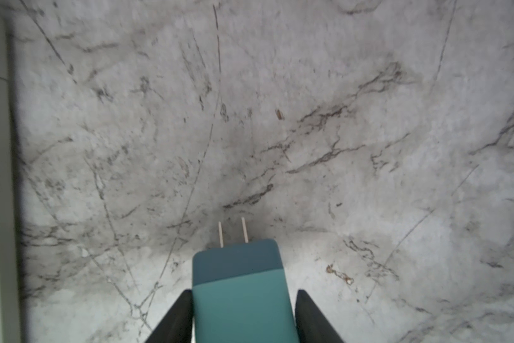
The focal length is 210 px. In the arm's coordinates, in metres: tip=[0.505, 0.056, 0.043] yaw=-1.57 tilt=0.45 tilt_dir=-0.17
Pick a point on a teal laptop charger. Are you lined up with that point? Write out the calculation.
Teal laptop charger: at (242, 312)
Spot straight below the gripper: (247, 305)
Error right in the image ≈ -0.003 m
Error up in the image ≈ 0.006 m (measured in the arm's xy plane; from this camera angle, the point appears below the landing spot)
Image right, in the arm's axes = (cos(yaw), sin(yaw)) = (cos(-1.57), sin(-1.57)) = (0.001, -1.000)
Image up, in the arm's axes = (-sin(yaw), cos(yaw)) = (1.000, 0.001)
Move = error right × image right + error up × image up = -0.003 × (0.001, -1.000) + 0.006 × (1.000, 0.001) = (0.006, 0.003) m
Target = tip + move = (0.505, 0.056) + (0.006, 0.003) = (0.511, 0.059) m
Length of the move = √(0.006² + 0.003²) = 0.007 m
Lined up (within 0.02 m)? 0.007 < 0.02, so yes
